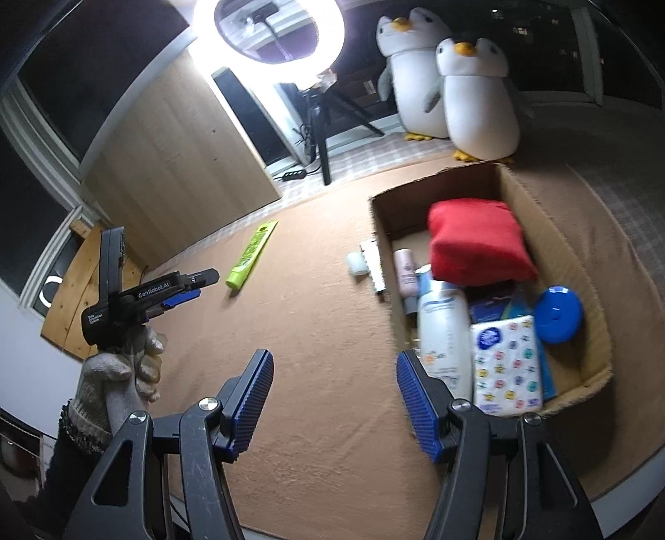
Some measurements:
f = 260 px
true distance point (545, 323) to point (325, 401): 22.8cm
closer to camera (point (545, 323) vs point (220, 289)): Point (545, 323)
distance between point (350, 291) and point (504, 128): 33.0cm
sensor-to-point (277, 213) distance: 49.4cm
point (277, 213) distance from point (220, 289): 18.8cm
point (504, 128) depth from viewpoint: 25.5cm
point (325, 401) camera range: 25.1cm
